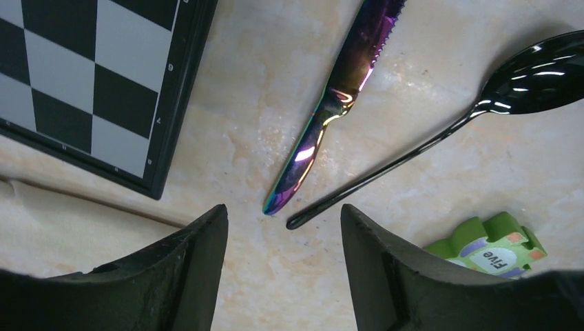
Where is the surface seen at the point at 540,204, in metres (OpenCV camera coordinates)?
(0.168, 0.025, 0.198)

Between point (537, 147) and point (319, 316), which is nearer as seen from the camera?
point (537, 147)

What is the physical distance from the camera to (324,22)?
0.15 m

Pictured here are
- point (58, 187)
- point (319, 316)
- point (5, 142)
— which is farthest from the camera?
point (319, 316)

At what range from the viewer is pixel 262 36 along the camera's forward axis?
0.520ft

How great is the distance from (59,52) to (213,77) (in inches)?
3.17

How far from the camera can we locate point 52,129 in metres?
0.19

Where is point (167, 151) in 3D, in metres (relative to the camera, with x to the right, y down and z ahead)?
(-0.079, -0.010, 0.189)

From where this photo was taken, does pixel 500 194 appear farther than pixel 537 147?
Yes

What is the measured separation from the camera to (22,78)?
0.17m

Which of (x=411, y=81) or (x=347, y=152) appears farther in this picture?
(x=347, y=152)

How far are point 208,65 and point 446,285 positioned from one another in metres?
0.16

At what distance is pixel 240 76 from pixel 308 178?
8.4 centimetres

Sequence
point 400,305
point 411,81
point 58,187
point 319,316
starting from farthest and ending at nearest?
point 319,316 → point 58,187 → point 411,81 → point 400,305

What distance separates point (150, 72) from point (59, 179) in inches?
6.56

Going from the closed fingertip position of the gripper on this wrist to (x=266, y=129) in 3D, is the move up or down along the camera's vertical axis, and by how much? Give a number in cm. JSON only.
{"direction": "up", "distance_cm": 4.5}

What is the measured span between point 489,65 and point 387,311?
5.44 inches

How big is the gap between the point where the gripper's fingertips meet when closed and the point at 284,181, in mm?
64

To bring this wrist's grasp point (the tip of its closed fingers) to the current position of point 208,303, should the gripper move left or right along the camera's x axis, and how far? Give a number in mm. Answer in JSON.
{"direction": "left", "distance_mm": 27}

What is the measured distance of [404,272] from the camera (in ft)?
0.23

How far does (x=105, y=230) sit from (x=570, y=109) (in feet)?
1.12

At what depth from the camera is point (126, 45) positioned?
5.90 inches

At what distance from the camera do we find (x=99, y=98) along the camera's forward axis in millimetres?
171

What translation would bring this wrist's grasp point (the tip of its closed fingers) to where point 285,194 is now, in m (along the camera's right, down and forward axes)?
(-0.001, -0.001, 0.069)

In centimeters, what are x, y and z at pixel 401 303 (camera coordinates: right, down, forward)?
(2.6, 3.2, 7.0)

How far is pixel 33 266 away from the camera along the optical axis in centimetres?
35.4

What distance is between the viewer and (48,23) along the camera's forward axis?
0.15 m
